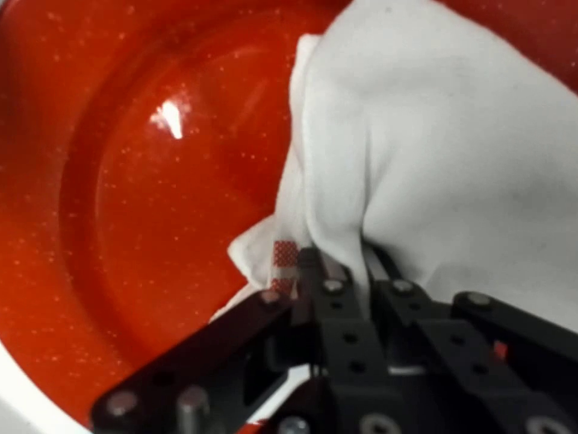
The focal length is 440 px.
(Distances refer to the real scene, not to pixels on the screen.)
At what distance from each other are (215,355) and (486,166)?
0.369ft

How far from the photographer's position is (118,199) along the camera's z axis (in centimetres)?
17.6

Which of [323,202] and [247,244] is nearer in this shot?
[323,202]

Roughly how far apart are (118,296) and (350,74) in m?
0.136

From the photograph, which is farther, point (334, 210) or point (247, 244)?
point (247, 244)

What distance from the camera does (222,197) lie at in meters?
0.177

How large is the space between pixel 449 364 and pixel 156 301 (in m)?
0.138

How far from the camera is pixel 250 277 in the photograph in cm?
17.8

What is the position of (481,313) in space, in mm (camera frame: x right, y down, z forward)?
(51, 26, 122)

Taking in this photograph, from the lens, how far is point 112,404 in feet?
0.261

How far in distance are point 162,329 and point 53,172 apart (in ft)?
0.280

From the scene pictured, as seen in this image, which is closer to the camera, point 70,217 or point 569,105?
point 569,105

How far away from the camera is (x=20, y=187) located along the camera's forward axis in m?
0.162

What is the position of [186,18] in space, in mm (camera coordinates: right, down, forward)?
(-35, -67, 147)

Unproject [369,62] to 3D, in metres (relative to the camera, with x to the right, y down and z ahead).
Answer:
(0.026, -0.049, 0.144)

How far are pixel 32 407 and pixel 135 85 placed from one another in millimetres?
172

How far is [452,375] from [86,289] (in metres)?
0.154

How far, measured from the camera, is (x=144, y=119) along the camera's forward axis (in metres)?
0.164

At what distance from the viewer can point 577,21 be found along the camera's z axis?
0.155 metres

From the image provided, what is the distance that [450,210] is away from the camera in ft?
0.516

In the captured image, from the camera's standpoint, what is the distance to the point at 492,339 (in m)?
0.119
